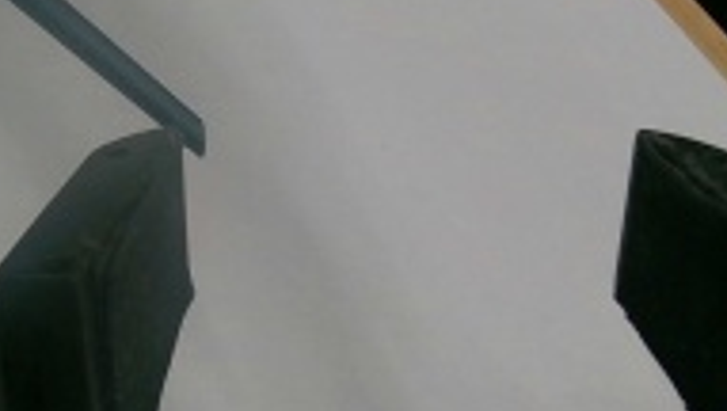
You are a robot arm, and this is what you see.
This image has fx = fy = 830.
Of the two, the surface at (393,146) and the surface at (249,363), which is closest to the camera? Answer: The surface at (249,363) sits closer.
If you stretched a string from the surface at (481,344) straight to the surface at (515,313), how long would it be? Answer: Close to 1.9 centimetres.
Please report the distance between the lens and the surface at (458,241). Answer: The depth is 25.7 centimetres.
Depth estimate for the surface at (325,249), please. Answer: About 22.9 centimetres.
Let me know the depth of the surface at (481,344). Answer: Around 23.7 centimetres.
